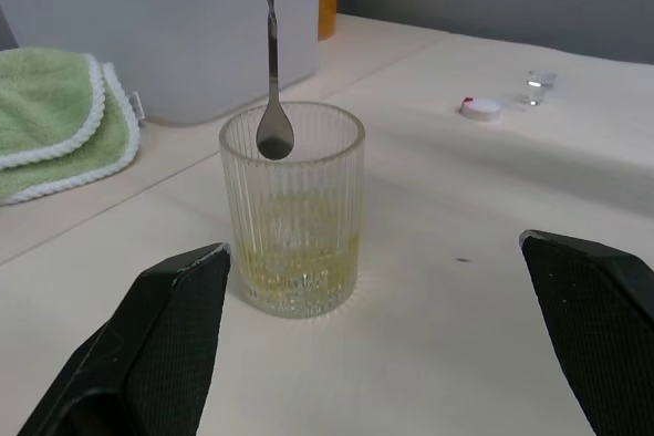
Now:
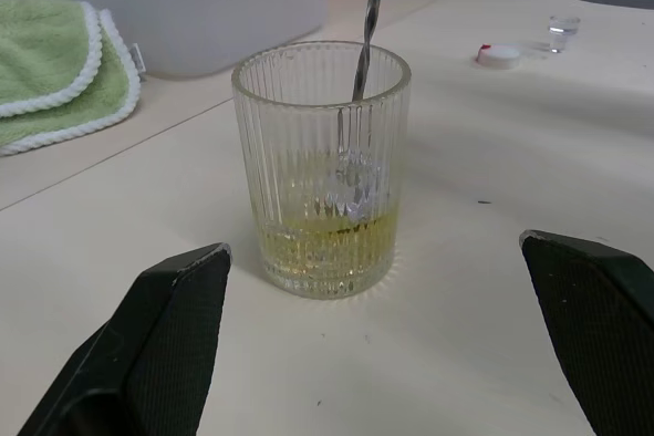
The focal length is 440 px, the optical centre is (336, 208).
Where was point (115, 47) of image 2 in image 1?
[117, 98]
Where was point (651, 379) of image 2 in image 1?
on the gripper
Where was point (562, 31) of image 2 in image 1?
[540, 85]
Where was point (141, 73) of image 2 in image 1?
[140, 120]
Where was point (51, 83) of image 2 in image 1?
[55, 134]
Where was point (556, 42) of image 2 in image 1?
[534, 95]
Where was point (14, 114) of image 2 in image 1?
[19, 164]
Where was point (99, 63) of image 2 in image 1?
[101, 115]
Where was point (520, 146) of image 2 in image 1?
[498, 204]
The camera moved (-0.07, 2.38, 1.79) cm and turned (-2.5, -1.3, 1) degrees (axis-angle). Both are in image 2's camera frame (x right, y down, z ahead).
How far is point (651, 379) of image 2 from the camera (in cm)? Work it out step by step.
Same point in image 1: it moves with the camera, so can't triangulate
Estimated depth ≈ 6.2 cm
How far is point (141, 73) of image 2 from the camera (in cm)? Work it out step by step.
Same point in image 1: (140, 120)
Lens distortion: small
With the camera's turn undone = (140, 120) rotated by (2.5, 1.3, -1) degrees = (148, 104)
Parallax in y = 104 − 73 = 31 px
Pixels from centre = 104 − 208 = -104 px
Depth = (focal length × move down − pixels from centre × move ahead) / parallax = (440 × 2.38 − (-104) × 1.79) / 31 = (1047.2 − (-186.16)) / 31 = 1233.36 / 31 = 39.8 cm
